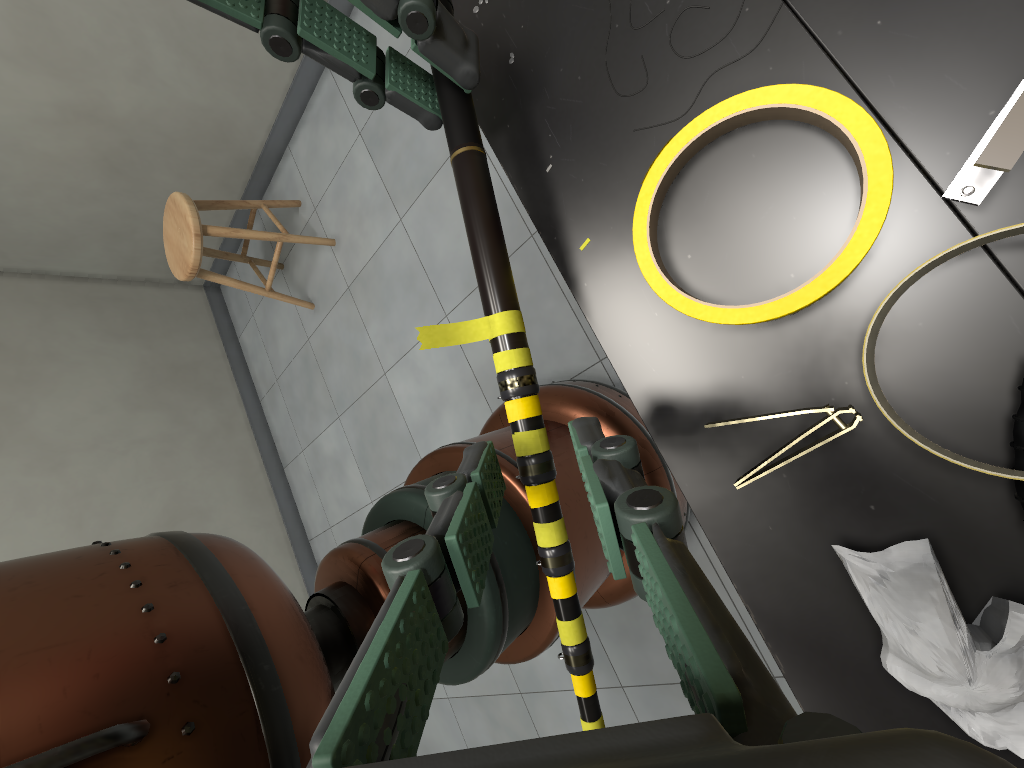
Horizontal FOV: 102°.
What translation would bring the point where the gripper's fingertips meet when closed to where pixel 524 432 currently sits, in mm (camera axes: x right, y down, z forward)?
(-4, -14, 31)

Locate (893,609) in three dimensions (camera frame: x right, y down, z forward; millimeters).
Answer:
(138, 82, 150)

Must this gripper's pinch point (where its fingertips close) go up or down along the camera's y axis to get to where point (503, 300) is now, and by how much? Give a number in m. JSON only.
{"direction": "up", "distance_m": 0.077}

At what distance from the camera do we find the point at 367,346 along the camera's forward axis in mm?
1587

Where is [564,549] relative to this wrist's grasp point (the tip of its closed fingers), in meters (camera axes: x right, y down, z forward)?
(0.015, 0.041, 0.029)

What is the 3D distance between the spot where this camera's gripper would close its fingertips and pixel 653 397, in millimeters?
83

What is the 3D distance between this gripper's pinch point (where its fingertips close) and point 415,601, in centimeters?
7.7

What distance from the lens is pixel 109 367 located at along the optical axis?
5.956ft

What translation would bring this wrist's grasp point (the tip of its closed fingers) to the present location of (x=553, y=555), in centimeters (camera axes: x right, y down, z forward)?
(1.0, 4.3, 2.8)

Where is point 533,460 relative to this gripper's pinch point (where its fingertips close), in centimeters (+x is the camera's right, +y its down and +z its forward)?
(0.0, -0.1, 3.0)

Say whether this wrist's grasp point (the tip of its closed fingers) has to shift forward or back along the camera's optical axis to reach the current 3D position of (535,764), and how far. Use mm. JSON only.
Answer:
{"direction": "back", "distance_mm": 123}

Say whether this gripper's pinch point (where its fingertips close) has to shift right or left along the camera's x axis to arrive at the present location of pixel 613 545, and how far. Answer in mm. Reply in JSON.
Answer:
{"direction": "right", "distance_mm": 18}

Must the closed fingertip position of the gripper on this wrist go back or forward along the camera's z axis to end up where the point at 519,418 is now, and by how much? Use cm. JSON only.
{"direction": "forward", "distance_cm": 3.2}

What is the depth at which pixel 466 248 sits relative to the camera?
1.245m

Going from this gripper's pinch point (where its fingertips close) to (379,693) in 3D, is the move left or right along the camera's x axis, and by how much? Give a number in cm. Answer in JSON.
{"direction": "left", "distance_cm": 3.4}

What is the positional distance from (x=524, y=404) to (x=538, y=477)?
0.035m

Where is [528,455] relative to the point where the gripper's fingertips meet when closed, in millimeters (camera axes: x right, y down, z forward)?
(-2, -3, 31)

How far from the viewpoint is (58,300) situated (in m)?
1.802
